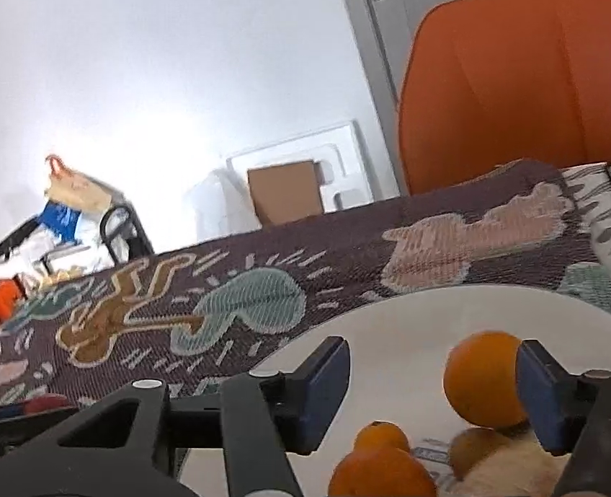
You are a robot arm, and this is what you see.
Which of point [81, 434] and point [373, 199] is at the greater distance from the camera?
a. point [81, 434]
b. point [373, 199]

b

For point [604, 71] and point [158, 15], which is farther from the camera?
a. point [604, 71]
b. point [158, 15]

b

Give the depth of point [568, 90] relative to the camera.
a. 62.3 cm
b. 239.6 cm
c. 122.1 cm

a

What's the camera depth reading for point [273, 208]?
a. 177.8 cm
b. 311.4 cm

a

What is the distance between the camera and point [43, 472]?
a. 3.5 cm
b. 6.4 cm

b

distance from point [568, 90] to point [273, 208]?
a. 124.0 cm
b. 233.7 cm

a

